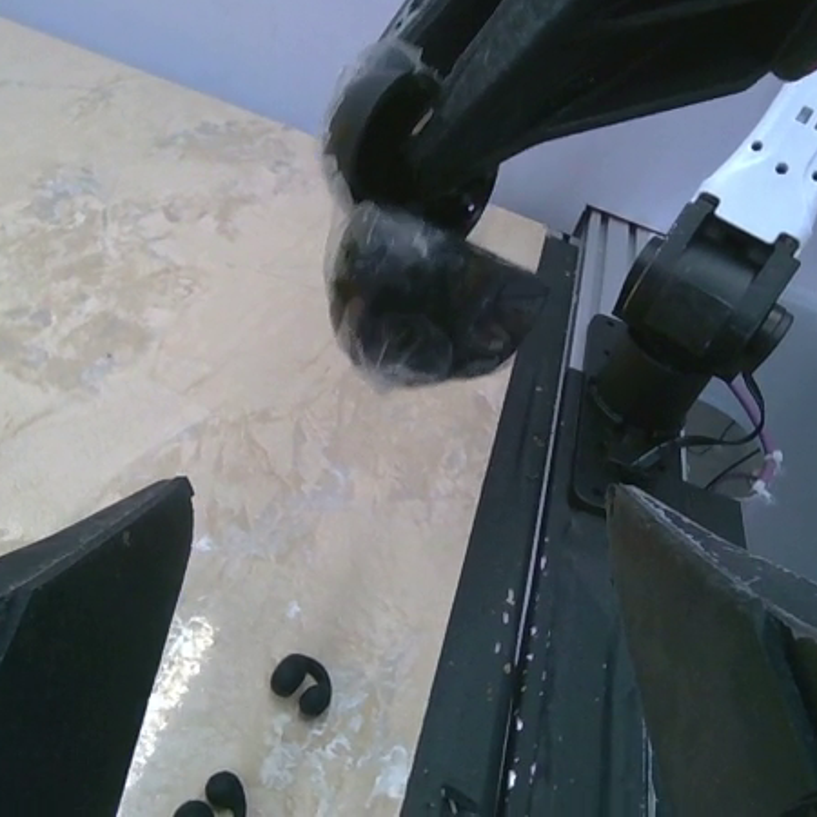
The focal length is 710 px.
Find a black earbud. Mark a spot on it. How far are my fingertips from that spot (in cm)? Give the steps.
Where the fingertips would meet: at (395, 504), depth ≈ 14.8 cm
Black earbud: at (291, 672), depth ≈ 29.4 cm
Ahead = object depth - fingertip depth = 29.4 - 14.8 = 14.6 cm
Right of the fingertips ≈ -5.2 cm
Down from the fingertips ≈ 9.5 cm
Distance = √(ahead² + right² + down²) = √(14.6² + (-5.2)² + 9.5²) = 18.2 cm
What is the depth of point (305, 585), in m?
0.335
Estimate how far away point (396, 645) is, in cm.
32.7
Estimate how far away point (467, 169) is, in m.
0.121
